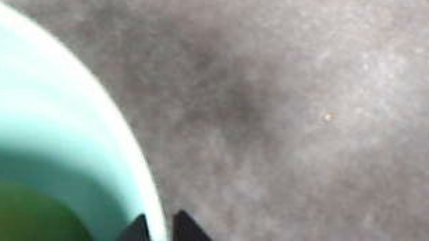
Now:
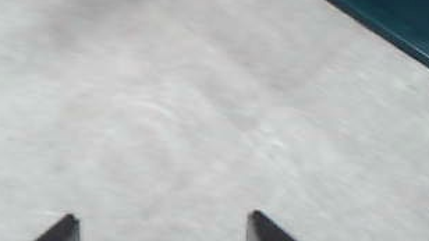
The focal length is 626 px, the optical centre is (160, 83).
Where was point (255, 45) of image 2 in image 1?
out of view
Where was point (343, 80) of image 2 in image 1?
[410, 74]
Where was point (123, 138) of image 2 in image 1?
out of view
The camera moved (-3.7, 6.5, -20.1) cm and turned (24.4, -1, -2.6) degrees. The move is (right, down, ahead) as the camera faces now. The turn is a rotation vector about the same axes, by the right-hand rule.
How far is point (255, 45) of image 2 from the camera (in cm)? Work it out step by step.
Match in image 1: out of view, so can't triangulate
Depth ≈ 36.2 cm
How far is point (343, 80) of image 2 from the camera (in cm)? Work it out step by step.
Match in image 1: (410, 74)
Lens distortion: small
Corrected for the turn = (410, 74) rotated by (-24.4, 1, 2.6) degrees = (441, 371)
Disparity in y = 371 - 80 = 291 px
Pixels from centre = 371 - 83 = 288 px
Depth = (focal length · move down - pixels from centre · move ahead) / disparity = (626 · 6.5 - 288 · (-20.1)) / 291 = (4069 - (-5788.8)) / 291 = 9857.8 / 291 = 33.9 cm
